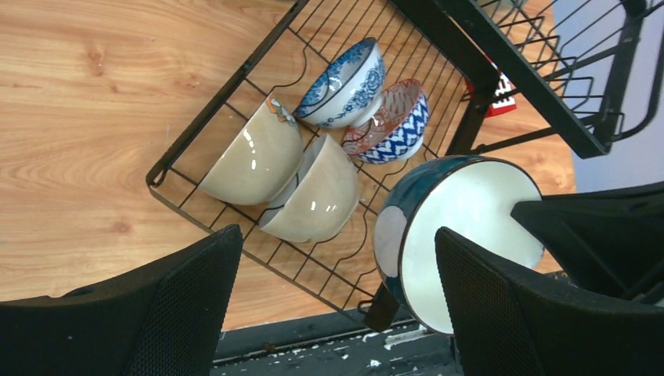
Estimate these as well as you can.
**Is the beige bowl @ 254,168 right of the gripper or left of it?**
left

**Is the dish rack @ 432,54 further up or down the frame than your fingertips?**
up

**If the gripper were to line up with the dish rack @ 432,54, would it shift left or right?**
right

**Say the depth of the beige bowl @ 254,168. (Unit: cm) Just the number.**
28.1

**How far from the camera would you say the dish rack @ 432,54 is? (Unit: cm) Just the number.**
50.9

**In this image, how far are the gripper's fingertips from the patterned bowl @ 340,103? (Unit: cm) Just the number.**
21.1

